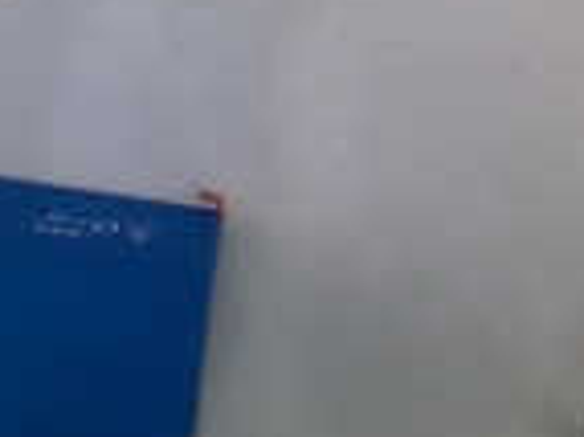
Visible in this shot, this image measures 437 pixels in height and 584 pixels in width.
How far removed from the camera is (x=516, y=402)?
0.314m

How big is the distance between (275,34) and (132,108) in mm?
49

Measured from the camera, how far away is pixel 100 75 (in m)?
0.267

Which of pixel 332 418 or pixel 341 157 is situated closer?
pixel 341 157

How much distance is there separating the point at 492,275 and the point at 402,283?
0.096 ft

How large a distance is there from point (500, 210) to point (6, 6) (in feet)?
0.544

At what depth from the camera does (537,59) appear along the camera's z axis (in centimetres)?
27.0

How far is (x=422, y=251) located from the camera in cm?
29.2

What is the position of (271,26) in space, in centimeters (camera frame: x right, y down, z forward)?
(-0.6, -5.8, 26.3)

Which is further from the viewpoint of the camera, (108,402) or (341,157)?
(341,157)

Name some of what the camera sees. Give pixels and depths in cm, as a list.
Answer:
- box [42, 357]: 18.7 cm

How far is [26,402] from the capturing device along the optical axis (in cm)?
17.1

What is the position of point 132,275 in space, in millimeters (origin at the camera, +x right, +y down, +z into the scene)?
(-41, 15, 229)

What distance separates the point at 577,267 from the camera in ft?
0.969

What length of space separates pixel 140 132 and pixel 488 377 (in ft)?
0.472

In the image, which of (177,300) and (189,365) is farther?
(177,300)

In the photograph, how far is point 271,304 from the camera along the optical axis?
297 millimetres

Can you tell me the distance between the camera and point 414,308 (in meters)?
0.299
